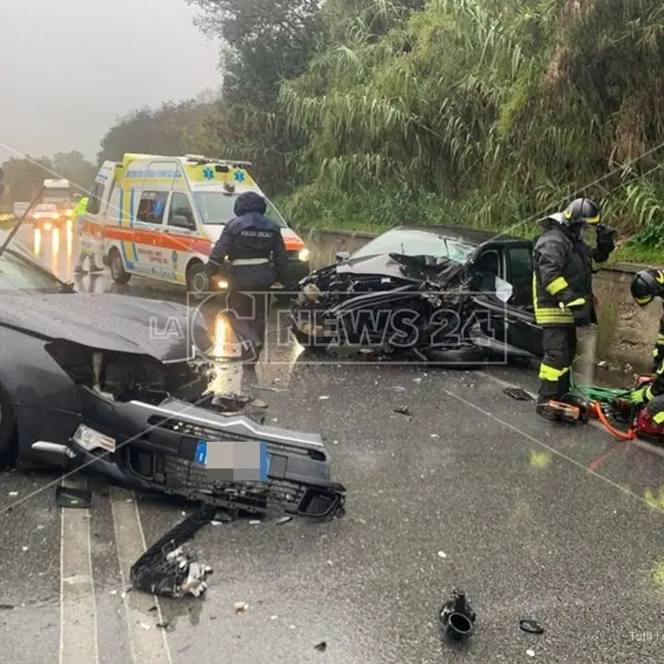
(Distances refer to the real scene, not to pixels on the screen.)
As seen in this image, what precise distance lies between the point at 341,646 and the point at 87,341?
2.09 metres

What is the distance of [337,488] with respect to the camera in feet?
12.5

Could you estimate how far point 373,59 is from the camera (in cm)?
1501

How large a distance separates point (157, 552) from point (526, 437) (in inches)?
122

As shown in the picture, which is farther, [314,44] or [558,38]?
[314,44]

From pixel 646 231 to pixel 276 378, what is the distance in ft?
15.7

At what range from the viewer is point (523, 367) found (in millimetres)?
7707

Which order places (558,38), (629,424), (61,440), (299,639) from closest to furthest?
1. (299,639)
2. (61,440)
3. (629,424)
4. (558,38)

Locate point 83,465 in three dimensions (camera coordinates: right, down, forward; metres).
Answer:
(-1.28, 0.69, 3.78)

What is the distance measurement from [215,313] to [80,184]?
8277 mm

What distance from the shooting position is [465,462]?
15.8 feet

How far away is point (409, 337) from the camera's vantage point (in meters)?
7.38

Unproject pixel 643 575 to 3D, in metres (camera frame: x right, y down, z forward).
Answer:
(1.46, 1.14, 3.43)

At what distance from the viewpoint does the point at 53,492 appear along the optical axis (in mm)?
3955

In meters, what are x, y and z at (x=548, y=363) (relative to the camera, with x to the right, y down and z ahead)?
(1.76, 0.26, 5.94)

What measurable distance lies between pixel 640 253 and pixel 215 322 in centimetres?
490

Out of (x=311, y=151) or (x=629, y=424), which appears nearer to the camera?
(x=629, y=424)

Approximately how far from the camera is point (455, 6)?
11.9m

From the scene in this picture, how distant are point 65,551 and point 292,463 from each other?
113 cm

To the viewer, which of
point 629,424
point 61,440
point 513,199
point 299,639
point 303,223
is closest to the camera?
point 299,639

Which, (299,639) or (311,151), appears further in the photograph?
(311,151)

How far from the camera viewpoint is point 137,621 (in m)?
2.87

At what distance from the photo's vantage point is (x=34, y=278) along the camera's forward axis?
5082mm
